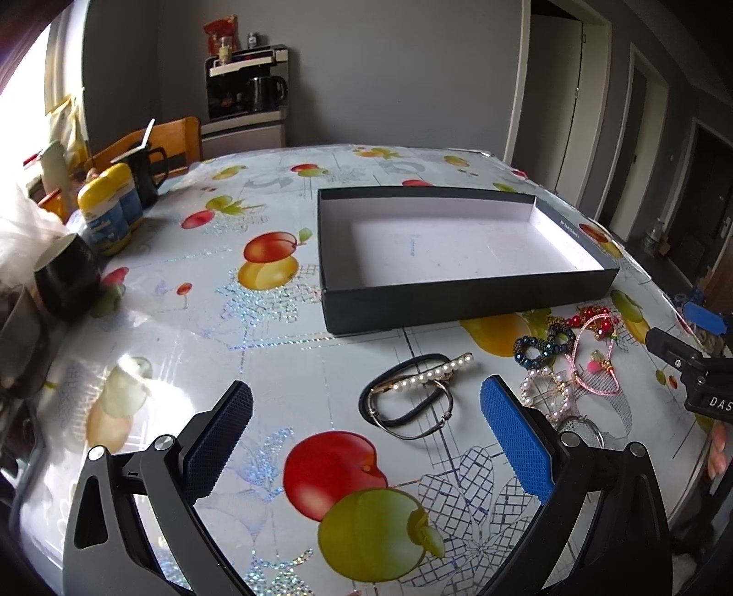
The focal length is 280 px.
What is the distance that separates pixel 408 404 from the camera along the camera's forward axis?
159mm

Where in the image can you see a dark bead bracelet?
(543,346)

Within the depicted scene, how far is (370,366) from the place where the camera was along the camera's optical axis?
0.584 ft

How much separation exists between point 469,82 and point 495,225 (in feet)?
4.708

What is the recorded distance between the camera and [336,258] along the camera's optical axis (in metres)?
0.257

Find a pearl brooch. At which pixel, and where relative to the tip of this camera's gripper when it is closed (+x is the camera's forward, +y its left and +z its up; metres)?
[547,397], offset (0.027, -0.124, -0.030)

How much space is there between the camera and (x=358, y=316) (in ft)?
0.607

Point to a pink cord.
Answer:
(591, 366)

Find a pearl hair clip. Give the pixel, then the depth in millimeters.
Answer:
[433, 375], 163 millimeters

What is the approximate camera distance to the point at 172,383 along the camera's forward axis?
0.156 metres

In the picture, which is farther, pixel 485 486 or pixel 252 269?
pixel 252 269

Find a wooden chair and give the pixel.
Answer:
(155, 141)

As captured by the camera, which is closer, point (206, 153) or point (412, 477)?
point (412, 477)

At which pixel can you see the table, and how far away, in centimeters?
(183, 348), 17.9 centimeters

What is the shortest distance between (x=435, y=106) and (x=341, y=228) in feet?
4.623

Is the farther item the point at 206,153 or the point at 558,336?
the point at 206,153

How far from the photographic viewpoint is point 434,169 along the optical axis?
0.494 m

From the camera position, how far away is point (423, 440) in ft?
0.465

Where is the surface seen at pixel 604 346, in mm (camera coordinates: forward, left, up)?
(186, -215, -39)

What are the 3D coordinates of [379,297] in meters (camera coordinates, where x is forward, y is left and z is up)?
(0.175, -0.008, 0.003)

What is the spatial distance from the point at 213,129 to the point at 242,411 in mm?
1185

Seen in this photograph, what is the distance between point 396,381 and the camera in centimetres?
16.7

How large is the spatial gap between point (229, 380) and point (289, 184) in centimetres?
34.8
